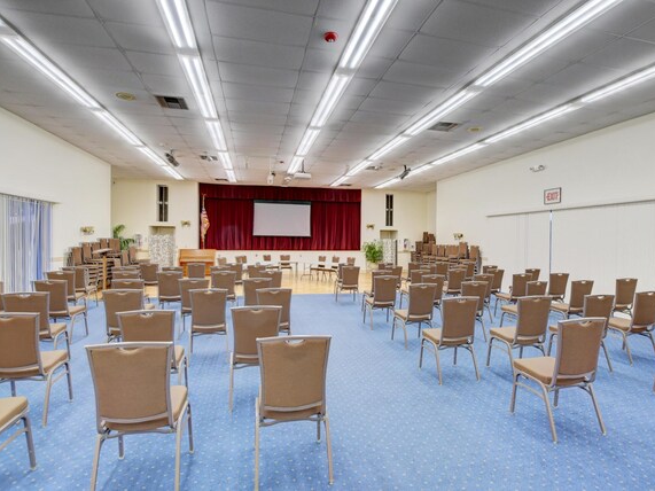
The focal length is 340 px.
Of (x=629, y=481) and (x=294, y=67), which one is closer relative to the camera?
(x=629, y=481)

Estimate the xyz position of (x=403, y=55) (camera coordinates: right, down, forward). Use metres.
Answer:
(0.99, -2.49, 4.42)

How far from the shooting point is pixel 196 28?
386 centimetres

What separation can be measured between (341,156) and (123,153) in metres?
6.35

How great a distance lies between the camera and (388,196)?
1680 cm

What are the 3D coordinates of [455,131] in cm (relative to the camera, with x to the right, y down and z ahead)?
(289, -257, 758)

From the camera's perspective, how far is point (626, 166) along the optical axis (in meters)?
6.94

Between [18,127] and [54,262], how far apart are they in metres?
3.27

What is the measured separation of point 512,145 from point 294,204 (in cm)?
973

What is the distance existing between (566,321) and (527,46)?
3431mm

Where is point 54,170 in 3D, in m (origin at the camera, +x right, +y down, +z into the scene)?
(-6.80, -1.87, 8.46)

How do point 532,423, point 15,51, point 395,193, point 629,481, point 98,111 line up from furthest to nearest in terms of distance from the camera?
point 395,193
point 98,111
point 15,51
point 532,423
point 629,481

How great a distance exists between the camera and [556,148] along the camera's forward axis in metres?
8.54

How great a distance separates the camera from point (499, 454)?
2462 mm

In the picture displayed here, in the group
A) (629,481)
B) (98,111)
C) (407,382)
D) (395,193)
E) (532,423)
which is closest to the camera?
(629,481)

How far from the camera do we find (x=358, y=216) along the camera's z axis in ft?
54.7

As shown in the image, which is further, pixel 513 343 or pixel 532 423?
pixel 513 343

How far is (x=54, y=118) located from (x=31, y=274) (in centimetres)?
354

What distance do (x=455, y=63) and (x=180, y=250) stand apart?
1256 centimetres

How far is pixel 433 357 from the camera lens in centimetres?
450

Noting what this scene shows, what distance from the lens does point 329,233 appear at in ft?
54.4

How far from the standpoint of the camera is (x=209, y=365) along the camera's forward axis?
4.15 m

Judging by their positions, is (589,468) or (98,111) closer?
(589,468)
